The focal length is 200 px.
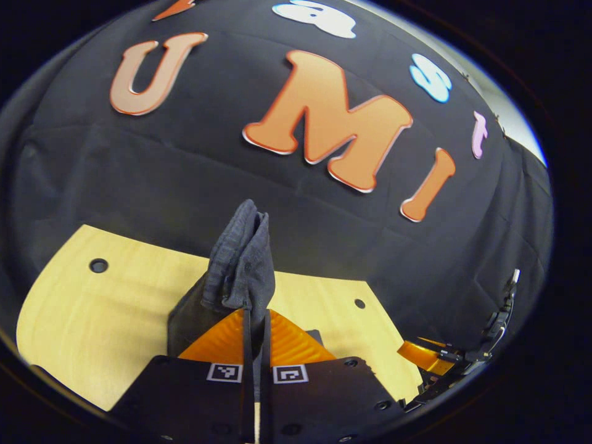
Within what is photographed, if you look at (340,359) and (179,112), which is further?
(179,112)

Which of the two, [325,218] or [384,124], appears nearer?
[384,124]

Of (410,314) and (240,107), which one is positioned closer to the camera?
(240,107)

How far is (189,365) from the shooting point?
5.3 cm

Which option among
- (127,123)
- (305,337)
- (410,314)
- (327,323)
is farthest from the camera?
(410,314)

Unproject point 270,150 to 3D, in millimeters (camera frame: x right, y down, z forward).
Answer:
(-53, -189, 427)

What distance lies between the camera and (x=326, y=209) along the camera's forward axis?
1.707ft

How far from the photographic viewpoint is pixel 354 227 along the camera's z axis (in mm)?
553

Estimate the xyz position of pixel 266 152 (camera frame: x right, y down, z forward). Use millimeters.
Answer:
(-64, -186, 430)

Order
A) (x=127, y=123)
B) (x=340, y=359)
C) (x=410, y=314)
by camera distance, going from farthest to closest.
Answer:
(x=410, y=314) → (x=127, y=123) → (x=340, y=359)

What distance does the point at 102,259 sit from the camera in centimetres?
31.8

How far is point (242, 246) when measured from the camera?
0.13 meters

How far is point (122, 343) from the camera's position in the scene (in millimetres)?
198

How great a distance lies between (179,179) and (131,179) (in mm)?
162

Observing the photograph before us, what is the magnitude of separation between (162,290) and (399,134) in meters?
0.74

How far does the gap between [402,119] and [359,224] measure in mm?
353

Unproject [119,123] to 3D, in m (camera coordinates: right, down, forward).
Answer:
(-0.437, -0.308, 0.295)

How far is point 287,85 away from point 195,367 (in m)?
0.50

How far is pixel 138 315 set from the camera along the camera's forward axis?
0.28 meters

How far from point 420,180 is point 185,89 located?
657mm

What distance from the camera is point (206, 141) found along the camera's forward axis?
39.8 cm

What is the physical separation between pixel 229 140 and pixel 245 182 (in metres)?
0.13

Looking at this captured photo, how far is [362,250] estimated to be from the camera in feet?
1.99
